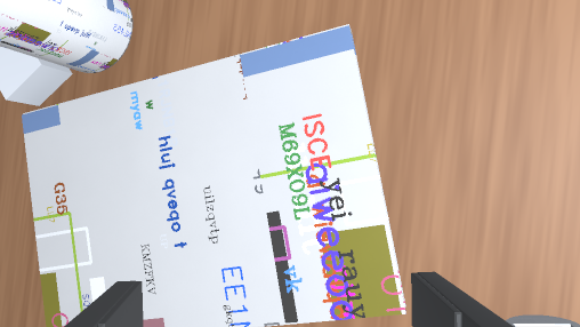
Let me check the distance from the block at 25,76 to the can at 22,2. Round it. 3 inches
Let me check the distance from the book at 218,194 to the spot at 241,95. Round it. 2 inches
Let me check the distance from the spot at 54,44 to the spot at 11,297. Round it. 7 inches
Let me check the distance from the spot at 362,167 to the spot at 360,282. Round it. 2 inches
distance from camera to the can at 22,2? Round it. 7 inches
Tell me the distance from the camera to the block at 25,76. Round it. 9 inches
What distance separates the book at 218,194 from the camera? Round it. 9 inches
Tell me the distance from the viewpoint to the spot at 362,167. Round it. 8 inches
